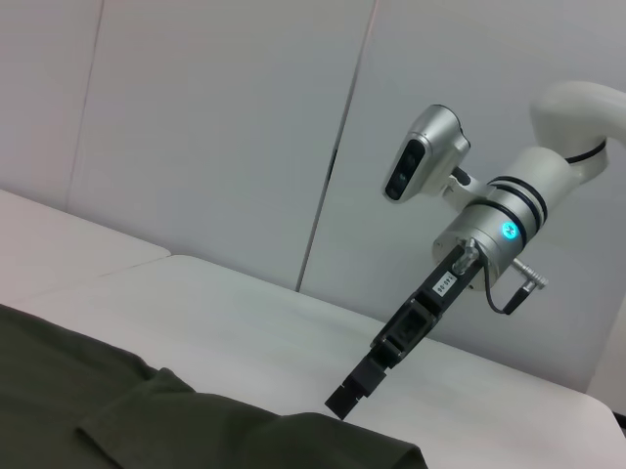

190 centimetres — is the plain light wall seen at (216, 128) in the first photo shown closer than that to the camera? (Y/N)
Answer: Y
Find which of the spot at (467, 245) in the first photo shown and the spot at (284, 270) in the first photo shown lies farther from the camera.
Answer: the spot at (284, 270) in the first photo shown
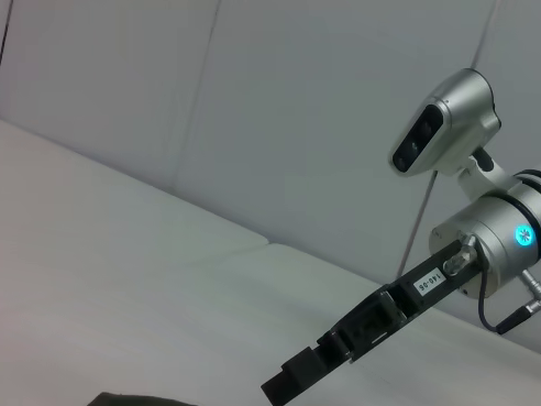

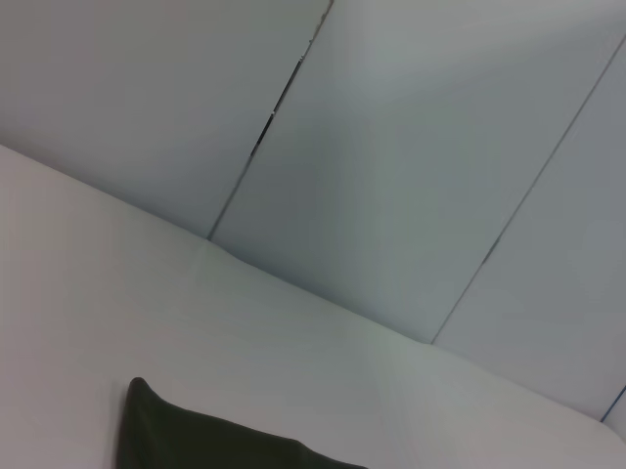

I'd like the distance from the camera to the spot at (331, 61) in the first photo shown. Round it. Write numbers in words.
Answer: seventy-eight centimetres
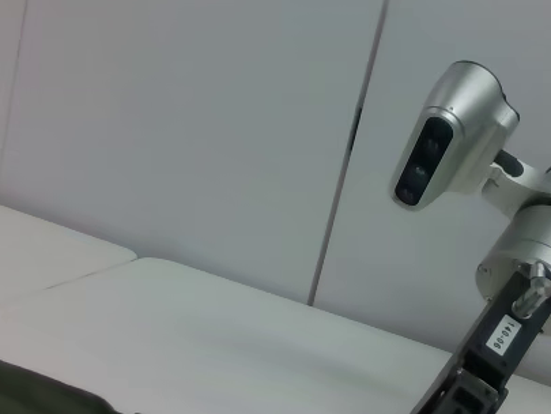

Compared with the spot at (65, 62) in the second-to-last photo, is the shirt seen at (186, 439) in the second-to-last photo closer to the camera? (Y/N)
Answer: Y
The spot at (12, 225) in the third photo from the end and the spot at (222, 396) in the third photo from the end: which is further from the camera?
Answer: the spot at (12, 225) in the third photo from the end
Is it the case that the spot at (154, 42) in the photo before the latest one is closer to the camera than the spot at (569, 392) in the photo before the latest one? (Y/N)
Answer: Y
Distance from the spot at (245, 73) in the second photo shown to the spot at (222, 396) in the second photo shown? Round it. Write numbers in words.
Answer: fifty-nine centimetres
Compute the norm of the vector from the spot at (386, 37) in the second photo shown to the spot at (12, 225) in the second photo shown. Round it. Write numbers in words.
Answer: fifty-two centimetres
